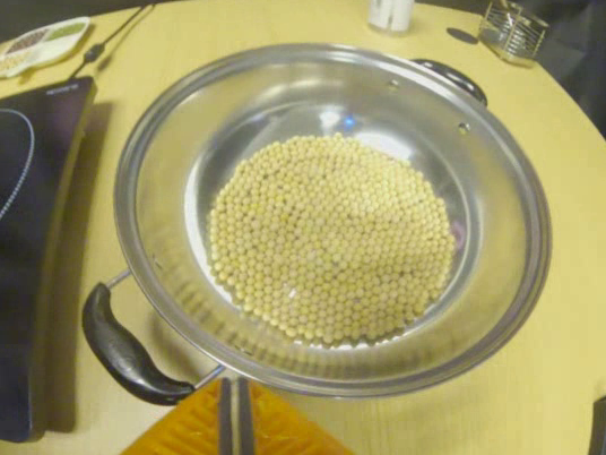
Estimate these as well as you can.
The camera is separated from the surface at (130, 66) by 38.7 cm.
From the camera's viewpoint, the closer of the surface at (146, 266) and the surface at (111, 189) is the surface at (146, 266).
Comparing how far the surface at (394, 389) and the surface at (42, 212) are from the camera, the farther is the surface at (42, 212).
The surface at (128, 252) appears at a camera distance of 18.1 cm.
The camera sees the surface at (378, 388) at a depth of 16.4 cm.
